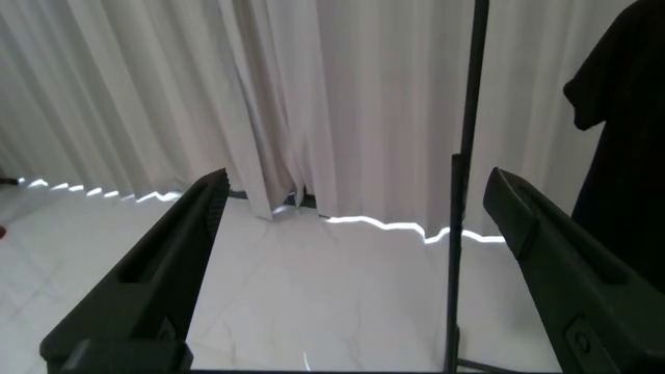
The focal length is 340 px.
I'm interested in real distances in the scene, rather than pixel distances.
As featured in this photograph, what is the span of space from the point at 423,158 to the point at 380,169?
208 mm

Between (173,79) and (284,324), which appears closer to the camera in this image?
(284,324)

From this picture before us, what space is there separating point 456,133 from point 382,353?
34.12 inches

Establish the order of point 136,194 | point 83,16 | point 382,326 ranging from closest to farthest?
point 382,326 < point 83,16 < point 136,194

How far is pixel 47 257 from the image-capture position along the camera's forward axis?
71.20 inches

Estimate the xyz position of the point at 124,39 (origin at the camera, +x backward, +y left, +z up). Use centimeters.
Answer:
(-171.1, 105.9, 76.4)

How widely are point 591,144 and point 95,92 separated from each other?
8.074ft

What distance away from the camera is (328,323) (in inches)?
48.64

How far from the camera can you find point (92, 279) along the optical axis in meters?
1.604

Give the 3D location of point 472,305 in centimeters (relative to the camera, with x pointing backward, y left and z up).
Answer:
(-122.5, -51.9, -43.1)

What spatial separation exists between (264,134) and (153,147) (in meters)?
0.851

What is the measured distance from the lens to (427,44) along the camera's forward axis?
3.963ft

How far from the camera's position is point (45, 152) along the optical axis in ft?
7.851

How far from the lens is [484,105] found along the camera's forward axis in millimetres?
1246

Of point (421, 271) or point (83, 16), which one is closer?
point (421, 271)

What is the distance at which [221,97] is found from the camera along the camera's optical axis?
1.546 meters

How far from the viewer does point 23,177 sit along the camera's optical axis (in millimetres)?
2671

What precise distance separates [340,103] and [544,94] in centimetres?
76.3

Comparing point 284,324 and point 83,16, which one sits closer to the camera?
point 284,324

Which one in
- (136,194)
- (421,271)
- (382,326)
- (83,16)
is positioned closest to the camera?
(382,326)

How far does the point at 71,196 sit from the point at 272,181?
1.651 m

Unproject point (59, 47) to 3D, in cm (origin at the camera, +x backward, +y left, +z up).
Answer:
(-183.3, 149.3, 78.0)

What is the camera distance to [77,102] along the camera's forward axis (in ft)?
6.640
